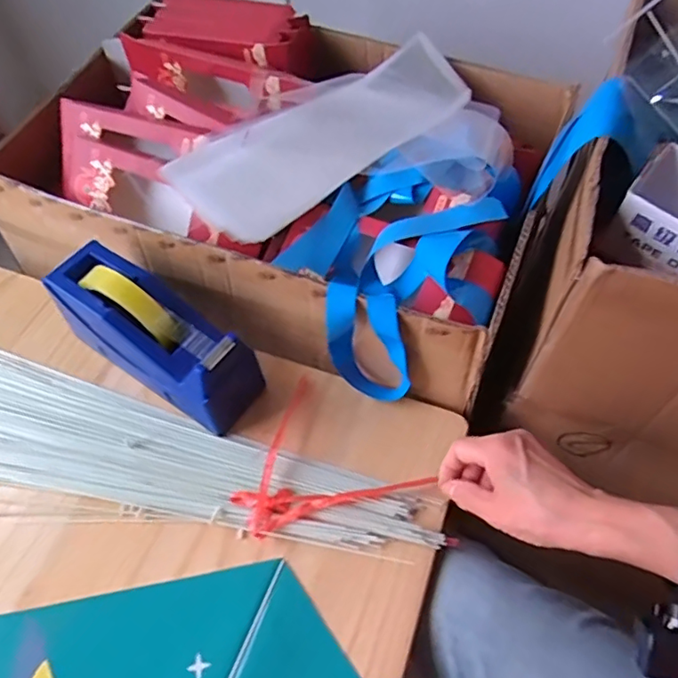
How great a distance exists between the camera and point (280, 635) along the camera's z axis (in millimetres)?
428

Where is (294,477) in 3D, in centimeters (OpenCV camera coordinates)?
(-3.9, 12.2, 48.9)

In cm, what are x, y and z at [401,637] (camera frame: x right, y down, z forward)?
(4.9, 23.2, 43.2)

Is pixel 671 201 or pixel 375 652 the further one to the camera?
pixel 671 201

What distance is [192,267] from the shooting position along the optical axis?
548 millimetres

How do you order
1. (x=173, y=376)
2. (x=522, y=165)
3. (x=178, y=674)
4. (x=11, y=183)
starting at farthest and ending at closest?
(x=522, y=165) > (x=11, y=183) > (x=173, y=376) > (x=178, y=674)

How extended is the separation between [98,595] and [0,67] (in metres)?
1.50

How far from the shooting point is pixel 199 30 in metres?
0.71

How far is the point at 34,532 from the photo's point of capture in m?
0.48

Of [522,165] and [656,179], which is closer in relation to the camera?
[656,179]

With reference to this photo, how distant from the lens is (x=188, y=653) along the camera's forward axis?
425mm

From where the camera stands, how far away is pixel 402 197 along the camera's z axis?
557 mm

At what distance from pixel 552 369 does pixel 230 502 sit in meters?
0.30

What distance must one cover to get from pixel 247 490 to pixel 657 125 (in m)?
0.48

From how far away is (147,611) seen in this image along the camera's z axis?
1.449 feet

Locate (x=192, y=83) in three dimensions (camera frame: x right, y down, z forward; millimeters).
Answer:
(-180, -315, 684)

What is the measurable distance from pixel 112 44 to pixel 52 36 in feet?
2.89

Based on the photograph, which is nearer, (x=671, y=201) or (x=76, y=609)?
(x=76, y=609)

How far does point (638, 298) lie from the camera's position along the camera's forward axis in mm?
377

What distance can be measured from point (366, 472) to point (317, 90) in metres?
0.40

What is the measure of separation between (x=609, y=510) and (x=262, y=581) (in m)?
0.27

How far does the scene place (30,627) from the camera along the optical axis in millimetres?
437

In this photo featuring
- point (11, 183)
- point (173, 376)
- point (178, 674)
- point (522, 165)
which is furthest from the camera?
point (522, 165)
